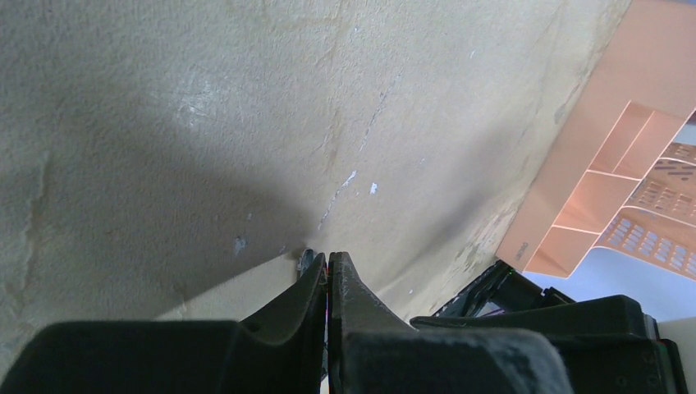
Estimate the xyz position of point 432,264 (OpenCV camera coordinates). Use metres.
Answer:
(0.069, 0.056, 0.309)

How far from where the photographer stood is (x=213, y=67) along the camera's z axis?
89 millimetres

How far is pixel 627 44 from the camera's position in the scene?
327 millimetres

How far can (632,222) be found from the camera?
619 millimetres

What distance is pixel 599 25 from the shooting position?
28.8 cm

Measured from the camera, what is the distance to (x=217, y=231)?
0.118 m

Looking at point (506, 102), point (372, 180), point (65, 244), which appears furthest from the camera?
point (506, 102)

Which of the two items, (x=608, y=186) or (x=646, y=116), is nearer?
(x=646, y=116)

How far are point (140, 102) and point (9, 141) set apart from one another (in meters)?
0.025

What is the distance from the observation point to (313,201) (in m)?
0.146

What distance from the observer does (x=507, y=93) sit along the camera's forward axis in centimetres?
22.7

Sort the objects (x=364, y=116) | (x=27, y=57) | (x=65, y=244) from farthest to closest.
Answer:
(x=364, y=116)
(x=65, y=244)
(x=27, y=57)

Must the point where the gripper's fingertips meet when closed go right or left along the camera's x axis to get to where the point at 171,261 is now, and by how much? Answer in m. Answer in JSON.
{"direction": "left", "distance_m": 0.050}

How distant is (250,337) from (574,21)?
0.301 m

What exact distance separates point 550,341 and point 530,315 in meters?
0.021

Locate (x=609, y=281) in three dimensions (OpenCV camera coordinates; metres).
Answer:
(0.528, 0.168, 0.719)

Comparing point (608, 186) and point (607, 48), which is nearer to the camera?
point (607, 48)

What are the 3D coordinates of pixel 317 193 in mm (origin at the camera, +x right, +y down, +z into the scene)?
(-15, -3, 144)

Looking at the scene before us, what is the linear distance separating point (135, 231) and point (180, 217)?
12 millimetres

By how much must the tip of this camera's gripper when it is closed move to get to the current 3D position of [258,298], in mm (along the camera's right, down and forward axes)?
(-34, 18, 6)

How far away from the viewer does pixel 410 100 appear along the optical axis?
0.156 metres

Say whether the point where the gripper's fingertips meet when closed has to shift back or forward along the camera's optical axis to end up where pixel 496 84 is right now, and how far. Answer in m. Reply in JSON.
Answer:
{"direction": "forward", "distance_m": 0.062}

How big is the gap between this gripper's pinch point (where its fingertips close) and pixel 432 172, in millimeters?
94

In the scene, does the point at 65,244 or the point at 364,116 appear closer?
the point at 65,244

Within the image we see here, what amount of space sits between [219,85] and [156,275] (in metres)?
0.062

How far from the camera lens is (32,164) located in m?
0.073

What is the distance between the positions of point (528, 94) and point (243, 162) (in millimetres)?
228
